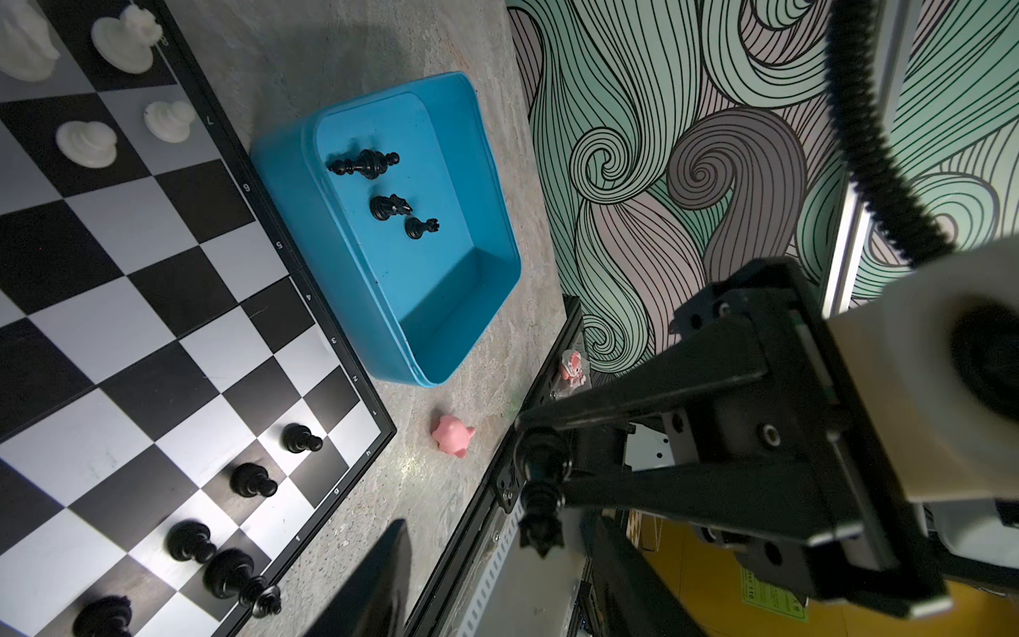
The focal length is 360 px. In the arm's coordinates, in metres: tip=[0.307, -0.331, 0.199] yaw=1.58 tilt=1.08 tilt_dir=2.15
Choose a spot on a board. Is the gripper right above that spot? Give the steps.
Board: pixel (175, 343)
Where the gripper would land: (213, 440)
Error right in the picture ≈ -0.016 m
Error up in the picture ≈ 0.047 m
Picture right, in the arm's axes = (cos(yaw), sin(yaw)) = (cos(1.58), sin(1.58)) = (-0.009, 1.000)
Picture up, in the arm's axes = (-sin(yaw), cos(yaw)) = (-1.000, -0.009)
Move = error right × picture right + error up × picture up = -0.016 × (-0.009, 1.000) + 0.047 × (-1.000, -0.009) = (-0.047, -0.016) m
Goal = tip + move = (0.307, -0.331) + (-0.047, -0.016) = (0.260, -0.347) m
Length of the move = √((-0.047)² + (-0.016)²) = 0.050 m
Lined up (within 0.02 m)? 0.050 ≥ 0.02, so no
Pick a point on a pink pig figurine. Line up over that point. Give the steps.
Pink pig figurine: pixel (454, 436)
Where the gripper would land: (213, 440)
Error right in the picture ≈ 0.199 m
Error up in the picture ≈ -0.042 m
Picture right, in the arm's axes = (cos(yaw), sin(yaw)) = (cos(1.58), sin(1.58)) = (-0.009, 1.000)
Picture up, in the arm's axes = (-sin(yaw), cos(yaw)) = (-1.000, -0.009)
Move = error right × picture right + error up × picture up = 0.199 × (-0.009, 1.000) + (-0.042) × (-1.000, -0.009) = (0.040, 0.199) m
Goal = tip + move = (0.307, -0.331) + (0.040, 0.199) = (0.347, -0.132) m
Length of the move = √(0.040² + 0.199²) = 0.203 m
Lined up already (within 0.02 m)? 0.203 ≥ 0.02, so no
